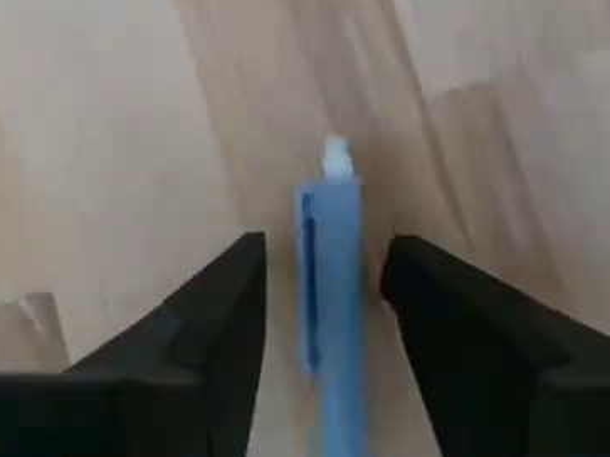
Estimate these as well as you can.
Q1. Need the vertical delta between the gripper's pointing axis and the slim blue pen-like stick in gripper coordinates. I need it in cm. Leave out the unit. Positive means up.
A1. -0.7

Q2. Depth estimate for the slim blue pen-like stick, please. I need it in cm. Leave out the unit.
A2. 11.0

